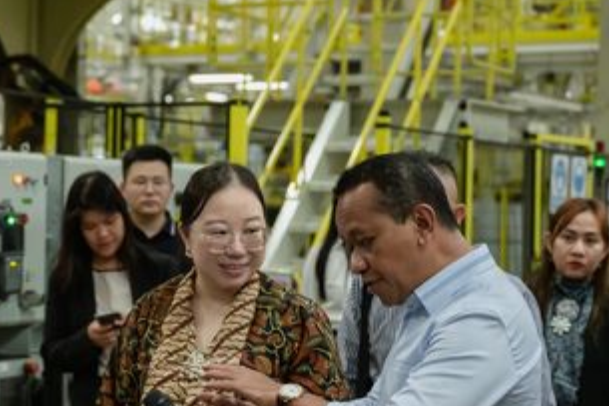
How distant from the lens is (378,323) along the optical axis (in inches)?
159

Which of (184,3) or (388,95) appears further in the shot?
(184,3)

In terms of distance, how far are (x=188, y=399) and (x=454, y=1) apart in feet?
29.3

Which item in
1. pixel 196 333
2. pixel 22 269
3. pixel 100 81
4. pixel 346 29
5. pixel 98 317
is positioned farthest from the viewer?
pixel 100 81

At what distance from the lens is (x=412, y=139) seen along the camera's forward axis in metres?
10.5

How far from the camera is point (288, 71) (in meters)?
13.2

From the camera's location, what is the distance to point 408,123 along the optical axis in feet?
34.0

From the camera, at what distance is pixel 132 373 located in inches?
135

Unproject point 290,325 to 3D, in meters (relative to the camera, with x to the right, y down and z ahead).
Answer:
(-0.03, 0.29, 3.37)

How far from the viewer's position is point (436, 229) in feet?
9.73

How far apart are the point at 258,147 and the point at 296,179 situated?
3041mm

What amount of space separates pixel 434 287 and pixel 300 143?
699cm

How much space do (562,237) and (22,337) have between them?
3106 millimetres

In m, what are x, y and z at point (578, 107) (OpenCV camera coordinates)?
(3.42, -1.20, 18.19)

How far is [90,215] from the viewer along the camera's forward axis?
5683 mm

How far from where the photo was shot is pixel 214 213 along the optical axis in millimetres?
3370

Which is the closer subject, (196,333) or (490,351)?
(490,351)

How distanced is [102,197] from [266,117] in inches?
222

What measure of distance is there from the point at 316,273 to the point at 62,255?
2.04 metres

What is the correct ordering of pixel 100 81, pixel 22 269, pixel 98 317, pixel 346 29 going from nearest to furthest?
pixel 98 317, pixel 22 269, pixel 346 29, pixel 100 81

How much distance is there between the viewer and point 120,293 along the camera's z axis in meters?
5.77

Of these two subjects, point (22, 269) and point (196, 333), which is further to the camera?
point (22, 269)

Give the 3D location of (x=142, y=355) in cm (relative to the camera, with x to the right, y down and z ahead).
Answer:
(-39, 37, 341)
